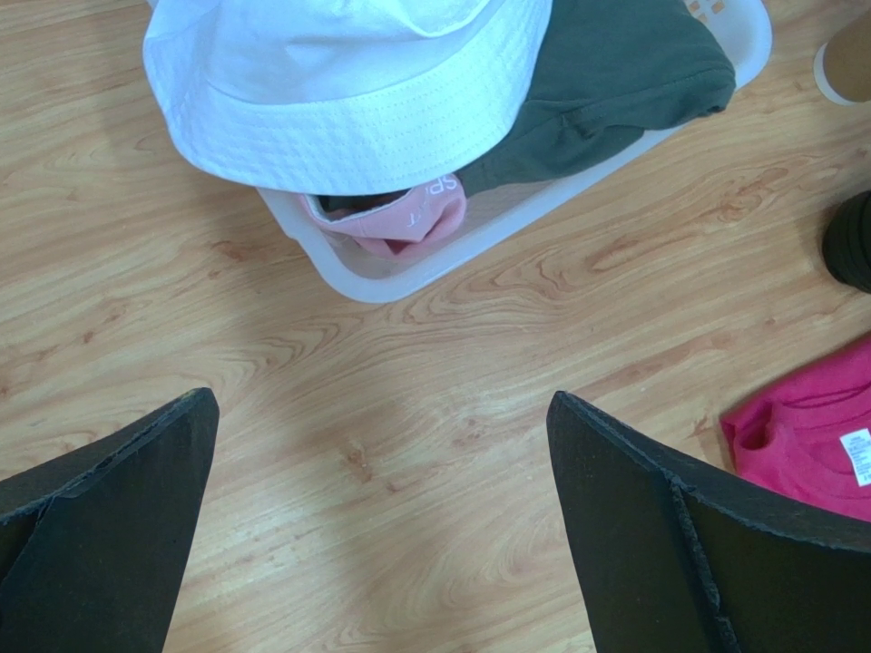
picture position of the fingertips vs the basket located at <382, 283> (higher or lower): lower
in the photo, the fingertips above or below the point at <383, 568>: above
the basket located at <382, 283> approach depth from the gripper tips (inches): 6.2
